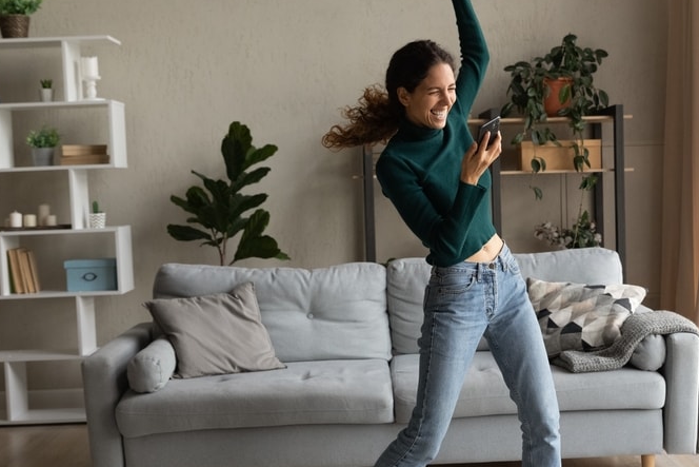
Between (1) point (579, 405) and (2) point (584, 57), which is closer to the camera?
(1) point (579, 405)

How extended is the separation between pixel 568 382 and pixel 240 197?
6.36 ft

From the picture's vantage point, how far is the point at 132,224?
4.69 meters

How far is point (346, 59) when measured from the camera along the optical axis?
4613 millimetres

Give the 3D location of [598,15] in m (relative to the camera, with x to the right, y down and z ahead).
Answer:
(1.25, -1.09, 4.55)

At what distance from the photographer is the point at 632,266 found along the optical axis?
181 inches

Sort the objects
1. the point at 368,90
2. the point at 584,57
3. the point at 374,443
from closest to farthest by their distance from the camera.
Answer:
the point at 368,90
the point at 374,443
the point at 584,57

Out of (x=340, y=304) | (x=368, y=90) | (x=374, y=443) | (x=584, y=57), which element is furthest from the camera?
(x=584, y=57)

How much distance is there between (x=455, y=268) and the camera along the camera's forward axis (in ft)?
7.67

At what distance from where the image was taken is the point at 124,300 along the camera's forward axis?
472cm

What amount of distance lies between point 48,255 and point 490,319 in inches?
118

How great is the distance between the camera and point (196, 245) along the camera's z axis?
15.4ft

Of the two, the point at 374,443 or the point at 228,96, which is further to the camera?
the point at 228,96

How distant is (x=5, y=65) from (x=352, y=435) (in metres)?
2.82

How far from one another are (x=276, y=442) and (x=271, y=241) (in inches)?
55.3

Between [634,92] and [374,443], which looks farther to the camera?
[634,92]

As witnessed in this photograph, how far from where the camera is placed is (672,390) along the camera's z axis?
9.84ft

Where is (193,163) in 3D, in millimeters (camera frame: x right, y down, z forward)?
(-784, -349, 4666)

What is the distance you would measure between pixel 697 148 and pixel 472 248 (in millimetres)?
2243

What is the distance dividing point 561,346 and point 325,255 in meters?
1.74

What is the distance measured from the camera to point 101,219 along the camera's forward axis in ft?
14.6

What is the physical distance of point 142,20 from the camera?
4635 millimetres

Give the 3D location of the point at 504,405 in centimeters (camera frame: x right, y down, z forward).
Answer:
(51, 56, 297)
